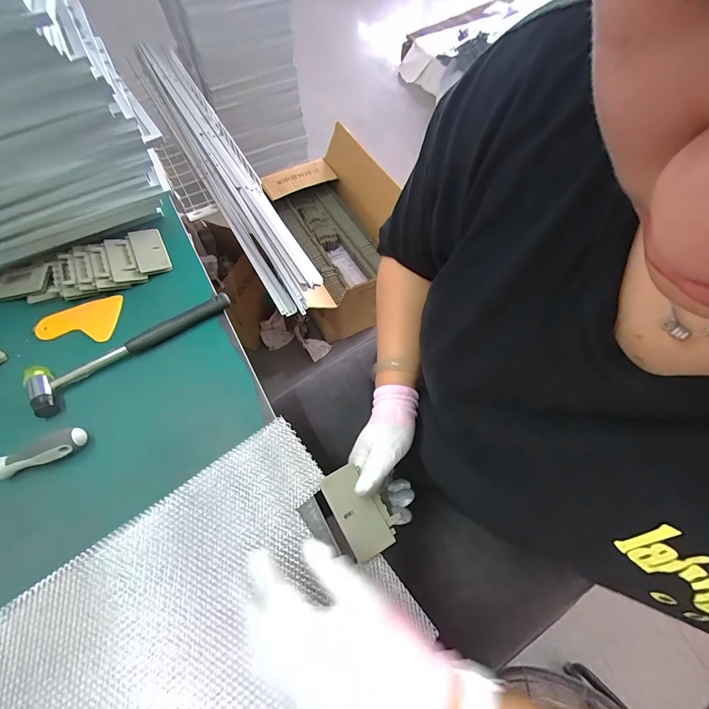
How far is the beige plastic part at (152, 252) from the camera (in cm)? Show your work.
Edge pixels: (142, 230), (157, 274)
Actual span ≈ 6.8 cm
Span in the image = sqrt((157 - 142)^2 + (274 - 230)^2) = 46 px
Focal length ≈ 350 px
Depth = focal length * actual span / span in the image = 350 * 6.8 / 46 = 51.7 cm
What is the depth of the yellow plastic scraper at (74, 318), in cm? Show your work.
Edge pixels: (33, 330), (122, 309)
Actual span ≈ 12.1 cm
Span in the image = sqrt((122 - 33)^2 + (330 - 309)^2) = 91 px
Depth = focal length * actual span / span in the image = 350 * 12.1 / 91 = 46.5 cm
